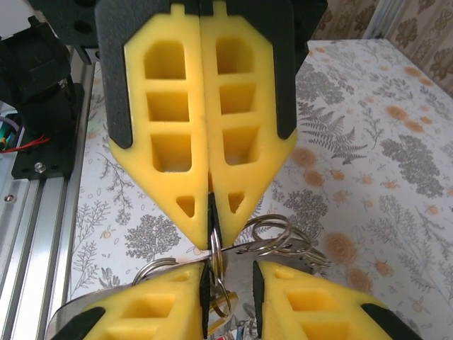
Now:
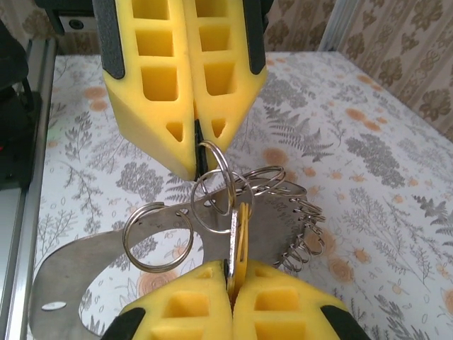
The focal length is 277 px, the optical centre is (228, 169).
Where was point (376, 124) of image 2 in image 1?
[419, 124]
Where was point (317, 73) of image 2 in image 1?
[359, 64]
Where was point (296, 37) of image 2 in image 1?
[340, 23]
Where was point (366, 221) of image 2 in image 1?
[393, 232]
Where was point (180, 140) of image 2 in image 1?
moved
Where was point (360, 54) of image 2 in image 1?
[411, 41]
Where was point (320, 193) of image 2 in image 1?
[347, 199]
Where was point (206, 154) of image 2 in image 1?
moved
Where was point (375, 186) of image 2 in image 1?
[408, 194]
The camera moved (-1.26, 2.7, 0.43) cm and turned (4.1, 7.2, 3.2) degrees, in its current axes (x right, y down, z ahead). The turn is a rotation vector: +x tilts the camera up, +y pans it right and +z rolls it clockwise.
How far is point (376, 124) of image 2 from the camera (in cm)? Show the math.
Match in image 1: (419, 124)
Lens distortion: small
Corrected for the turn = (419, 124) rotated by (-4.1, -7.2, -3.2) degrees = (368, 138)
Shift in y = 138 - 124 = 14 px
Pixels from centre = 138 - 169 = -31 px
Depth = (focal length * move down - pixels from centre * move ahead) / shift = (277 * 2.7 - (-31) * 0.43) / 14 = (747.9 - (-13.33)) / 14 = 761.23 / 14 = 54.4 cm
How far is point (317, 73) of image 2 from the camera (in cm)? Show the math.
Match in image 1: (359, 64)
Lens distortion: small
Corrected for the turn = (359, 64) rotated by (-4.1, -7.2, -3.2) degrees = (311, 85)
Shift in y = 85 - 73 = 12 px
Pixels from centre = 85 - 169 = -84 px
Depth = (focal length * move down - pixels from centre * move ahead) / shift = (277 * 2.7 - (-84) * 0.43) / 12 = (747.9 - (-36.12)) / 12 = 784.02 / 12 = 65.3 cm
